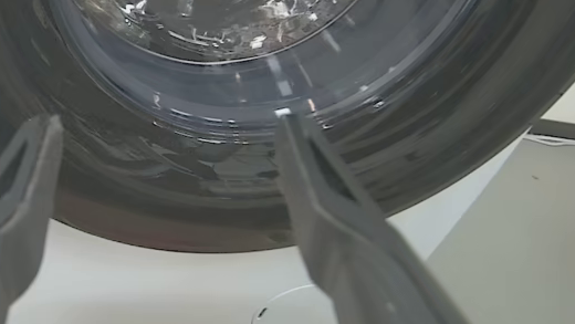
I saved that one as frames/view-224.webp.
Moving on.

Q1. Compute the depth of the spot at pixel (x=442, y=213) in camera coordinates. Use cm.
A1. Approximately 55.8 cm

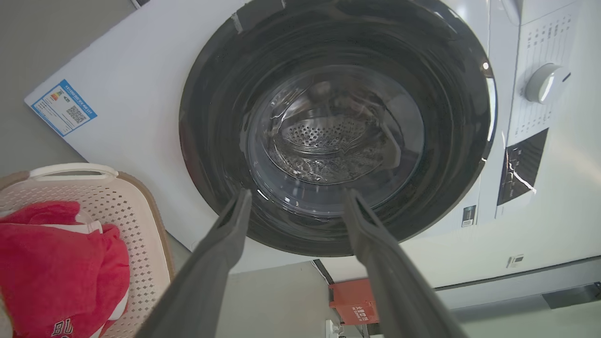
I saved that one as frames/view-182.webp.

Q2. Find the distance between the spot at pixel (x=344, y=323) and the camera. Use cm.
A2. Approximately 134.0 cm

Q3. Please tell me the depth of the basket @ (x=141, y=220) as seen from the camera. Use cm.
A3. Approximately 39.4 cm

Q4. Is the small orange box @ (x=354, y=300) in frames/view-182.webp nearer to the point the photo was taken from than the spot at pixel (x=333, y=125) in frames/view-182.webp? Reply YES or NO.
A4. NO

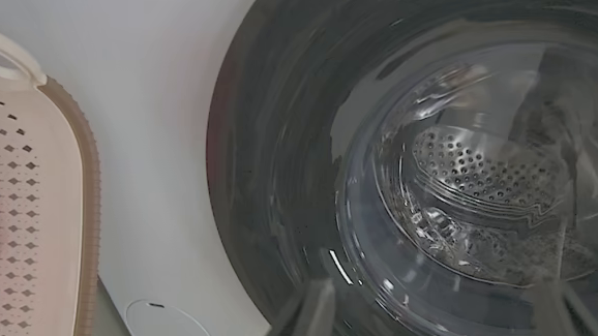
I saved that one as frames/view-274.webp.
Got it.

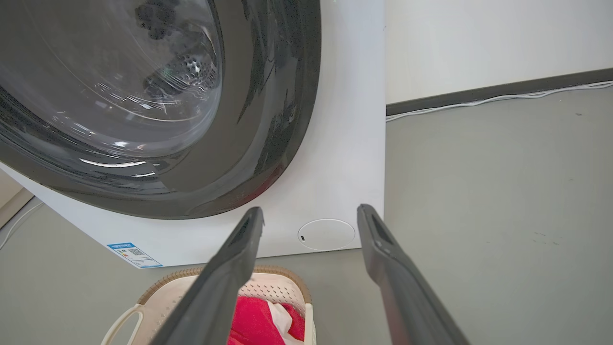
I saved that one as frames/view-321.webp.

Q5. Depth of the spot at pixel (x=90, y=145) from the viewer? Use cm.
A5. Approximately 31.6 cm

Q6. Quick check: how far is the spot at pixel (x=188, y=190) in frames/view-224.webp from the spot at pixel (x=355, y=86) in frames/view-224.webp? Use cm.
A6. Approximately 15.0 cm

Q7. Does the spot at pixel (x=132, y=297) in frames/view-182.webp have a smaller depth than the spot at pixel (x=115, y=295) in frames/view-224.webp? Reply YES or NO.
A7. YES

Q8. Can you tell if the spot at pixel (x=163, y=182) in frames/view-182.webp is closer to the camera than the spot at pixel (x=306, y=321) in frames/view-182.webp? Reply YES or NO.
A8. YES

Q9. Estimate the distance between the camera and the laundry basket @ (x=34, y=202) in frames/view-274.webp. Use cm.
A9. Approximately 43.4 cm

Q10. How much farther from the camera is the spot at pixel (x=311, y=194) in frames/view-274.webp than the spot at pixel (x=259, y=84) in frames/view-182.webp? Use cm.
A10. 10.4 cm

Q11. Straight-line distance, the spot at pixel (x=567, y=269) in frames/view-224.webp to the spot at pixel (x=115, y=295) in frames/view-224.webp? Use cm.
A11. Approximately 70.3 cm

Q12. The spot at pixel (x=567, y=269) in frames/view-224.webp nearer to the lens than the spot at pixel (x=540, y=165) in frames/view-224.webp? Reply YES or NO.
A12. YES

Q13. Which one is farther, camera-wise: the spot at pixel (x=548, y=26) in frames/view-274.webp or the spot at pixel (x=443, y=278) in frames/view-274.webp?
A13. The spot at pixel (x=443, y=278) in frames/view-274.webp

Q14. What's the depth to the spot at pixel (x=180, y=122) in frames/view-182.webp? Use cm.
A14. Approximately 33.9 cm

